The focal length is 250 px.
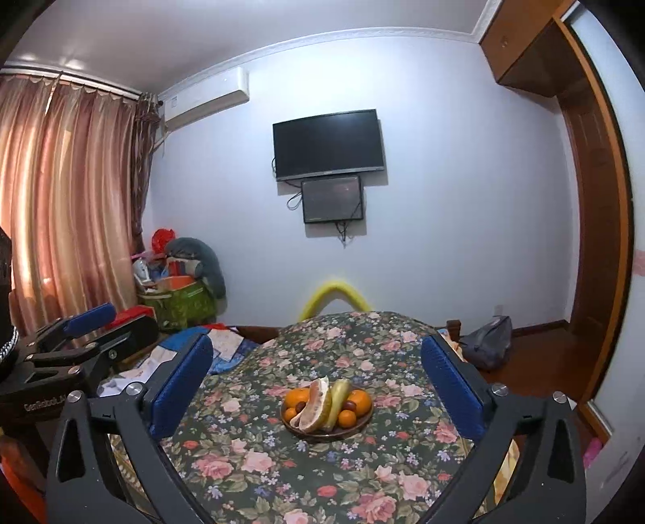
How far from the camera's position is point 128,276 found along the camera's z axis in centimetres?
154.7

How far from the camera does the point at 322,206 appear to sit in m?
1.58

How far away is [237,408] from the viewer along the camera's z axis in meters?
0.46

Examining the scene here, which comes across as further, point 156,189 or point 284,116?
point 156,189

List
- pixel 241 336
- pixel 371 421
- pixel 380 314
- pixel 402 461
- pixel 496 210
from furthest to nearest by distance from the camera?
pixel 496 210
pixel 241 336
pixel 380 314
pixel 371 421
pixel 402 461

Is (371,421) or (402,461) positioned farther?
(371,421)

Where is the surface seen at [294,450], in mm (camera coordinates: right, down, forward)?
(-38, 328, 360)

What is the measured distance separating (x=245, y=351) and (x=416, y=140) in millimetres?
1662

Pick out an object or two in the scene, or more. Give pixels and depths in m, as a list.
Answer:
- yellow-green banana (336, 403): 0.417 m

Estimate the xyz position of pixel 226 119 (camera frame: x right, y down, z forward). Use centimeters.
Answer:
(-72.1, -121.3, 168.8)

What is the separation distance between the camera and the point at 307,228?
1.71m

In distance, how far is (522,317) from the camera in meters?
1.47

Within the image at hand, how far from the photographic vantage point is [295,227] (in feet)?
5.66

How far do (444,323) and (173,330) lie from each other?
197.3cm

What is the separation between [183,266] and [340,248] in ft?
3.90

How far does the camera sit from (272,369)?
2.288 ft

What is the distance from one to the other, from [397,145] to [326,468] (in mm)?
1716

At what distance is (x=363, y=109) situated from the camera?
1.40m
